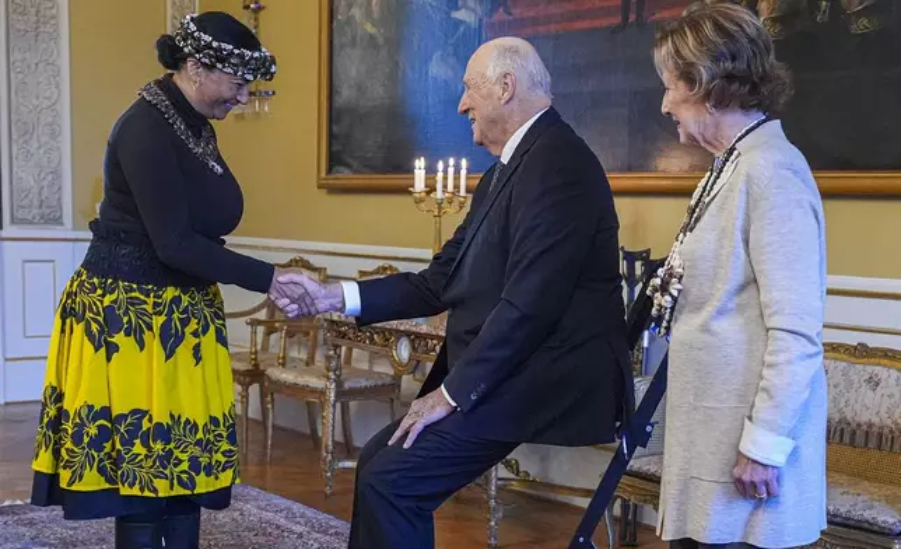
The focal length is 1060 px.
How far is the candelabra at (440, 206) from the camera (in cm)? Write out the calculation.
Opposite edges: (439, 159), (438, 252)
True span ≈ 37.2 cm
Span in the image = √((439 − 438)² + (252 − 159)²) = 93 px
Depth = focal length × true span / span in the image = 1060 × 37.2 / 93 = 424.0 cm
